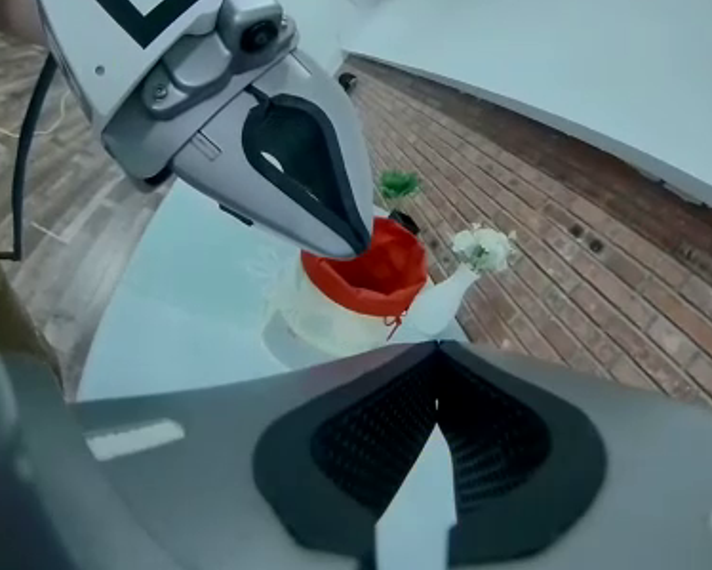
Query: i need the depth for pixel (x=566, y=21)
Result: about 54.1 centimetres
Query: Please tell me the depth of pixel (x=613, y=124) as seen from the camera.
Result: about 42.6 centimetres
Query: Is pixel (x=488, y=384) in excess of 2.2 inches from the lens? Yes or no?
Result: yes
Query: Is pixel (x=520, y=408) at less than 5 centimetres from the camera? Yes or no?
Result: no
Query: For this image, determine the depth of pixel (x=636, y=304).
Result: about 46.2 centimetres
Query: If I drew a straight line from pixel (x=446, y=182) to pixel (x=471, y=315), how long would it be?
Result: about 56.8 centimetres
